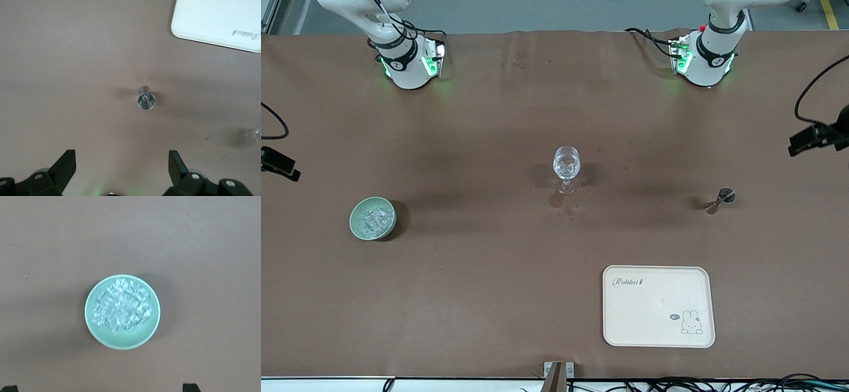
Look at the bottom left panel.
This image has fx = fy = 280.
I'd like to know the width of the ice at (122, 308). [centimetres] Approx. 10.4 cm.
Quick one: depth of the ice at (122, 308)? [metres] Approx. 0.518 m.
